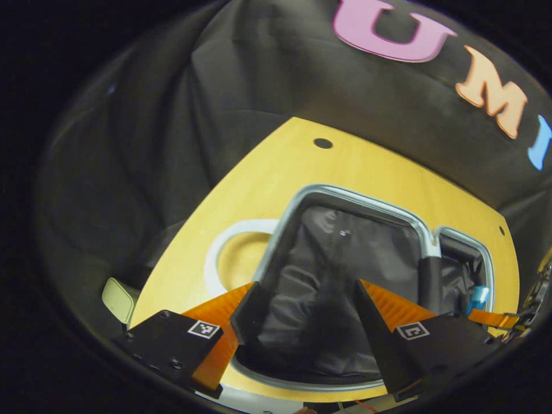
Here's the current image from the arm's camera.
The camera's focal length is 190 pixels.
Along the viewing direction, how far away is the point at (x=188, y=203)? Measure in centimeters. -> approximately 73.7 centimeters
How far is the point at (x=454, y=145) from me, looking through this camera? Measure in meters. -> approximately 0.334 meters
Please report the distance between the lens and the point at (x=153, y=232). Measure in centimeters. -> approximately 65.2 centimeters
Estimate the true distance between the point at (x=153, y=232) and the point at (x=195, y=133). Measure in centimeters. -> approximately 47.6 centimeters
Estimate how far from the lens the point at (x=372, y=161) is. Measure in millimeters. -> approximately 441 millimeters
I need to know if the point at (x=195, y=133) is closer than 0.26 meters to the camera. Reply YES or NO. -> NO
